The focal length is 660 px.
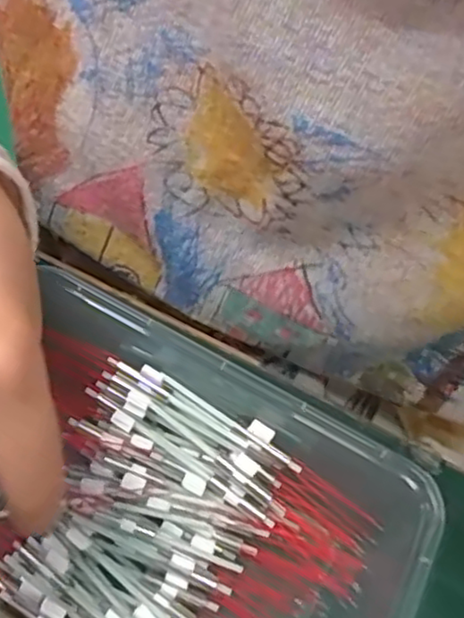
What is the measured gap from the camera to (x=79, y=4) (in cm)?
21.5

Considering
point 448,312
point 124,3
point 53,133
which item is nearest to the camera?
point 124,3

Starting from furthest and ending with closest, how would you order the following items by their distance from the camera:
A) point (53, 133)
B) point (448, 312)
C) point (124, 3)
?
1. point (53, 133)
2. point (448, 312)
3. point (124, 3)

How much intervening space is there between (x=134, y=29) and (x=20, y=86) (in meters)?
0.060

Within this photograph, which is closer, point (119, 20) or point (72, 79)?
point (119, 20)

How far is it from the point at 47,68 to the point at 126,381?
122mm

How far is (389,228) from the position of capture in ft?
0.736

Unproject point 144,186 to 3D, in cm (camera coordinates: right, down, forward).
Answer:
(-3.4, -4.7, 25.0)

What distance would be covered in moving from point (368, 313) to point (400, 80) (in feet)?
0.289

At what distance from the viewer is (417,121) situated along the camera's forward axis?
7.33 inches

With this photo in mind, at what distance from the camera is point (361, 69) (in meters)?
0.191

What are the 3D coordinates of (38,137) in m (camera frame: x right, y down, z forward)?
(-0.079, -0.071, 0.262)

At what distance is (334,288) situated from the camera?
0.248 m

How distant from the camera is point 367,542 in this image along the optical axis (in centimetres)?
23.6

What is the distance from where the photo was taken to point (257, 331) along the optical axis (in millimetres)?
282

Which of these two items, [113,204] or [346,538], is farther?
[113,204]

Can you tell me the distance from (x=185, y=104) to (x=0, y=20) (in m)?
0.078

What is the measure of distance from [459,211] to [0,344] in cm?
14.3

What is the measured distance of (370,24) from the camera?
18.7 cm

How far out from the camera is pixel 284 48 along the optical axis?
0.624ft

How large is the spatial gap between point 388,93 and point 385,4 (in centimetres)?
2.3

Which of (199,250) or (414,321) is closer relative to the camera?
(414,321)

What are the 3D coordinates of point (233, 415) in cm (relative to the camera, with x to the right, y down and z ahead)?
(0.0, 3.9, 24.4)
